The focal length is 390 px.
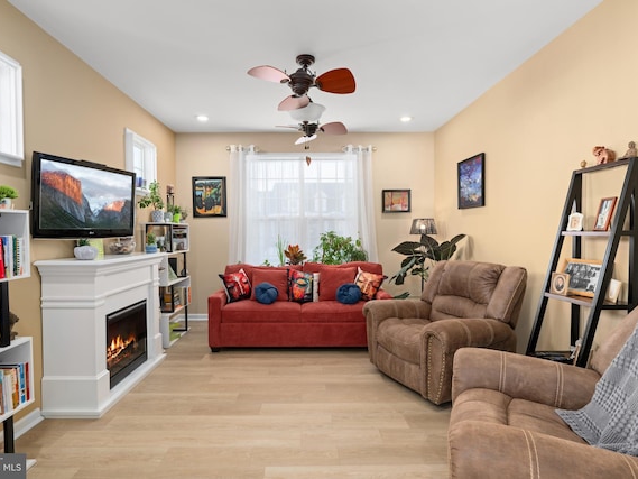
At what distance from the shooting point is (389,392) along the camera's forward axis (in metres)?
3.14

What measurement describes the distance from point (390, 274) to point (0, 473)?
4.69 metres

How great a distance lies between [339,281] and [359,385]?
4.95 ft

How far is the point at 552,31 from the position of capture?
2891 millimetres

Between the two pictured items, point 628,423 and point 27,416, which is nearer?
point 628,423

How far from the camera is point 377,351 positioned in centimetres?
350

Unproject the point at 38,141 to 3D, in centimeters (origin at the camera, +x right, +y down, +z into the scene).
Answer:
(-196, -68, 268)

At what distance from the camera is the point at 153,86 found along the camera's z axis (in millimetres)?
3771

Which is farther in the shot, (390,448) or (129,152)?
(129,152)

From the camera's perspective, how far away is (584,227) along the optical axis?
2.75m

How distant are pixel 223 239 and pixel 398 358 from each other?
3.33m

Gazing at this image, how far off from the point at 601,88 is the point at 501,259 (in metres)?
1.77

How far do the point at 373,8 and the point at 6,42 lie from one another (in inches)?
91.0

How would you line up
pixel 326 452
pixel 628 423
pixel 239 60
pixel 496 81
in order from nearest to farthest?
pixel 628 423 → pixel 326 452 → pixel 239 60 → pixel 496 81

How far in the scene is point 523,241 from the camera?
352 centimetres

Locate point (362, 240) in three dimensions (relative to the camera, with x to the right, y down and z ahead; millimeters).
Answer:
(619, 16, 5611)

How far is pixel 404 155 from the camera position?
18.9 ft

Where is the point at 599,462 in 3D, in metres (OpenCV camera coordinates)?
(0.83, 0.66, 1.18)

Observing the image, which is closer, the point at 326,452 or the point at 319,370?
the point at 326,452

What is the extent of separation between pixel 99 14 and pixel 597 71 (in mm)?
3262

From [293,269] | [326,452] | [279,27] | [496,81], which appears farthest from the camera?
[293,269]

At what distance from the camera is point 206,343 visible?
451cm

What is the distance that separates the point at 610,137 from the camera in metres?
2.54
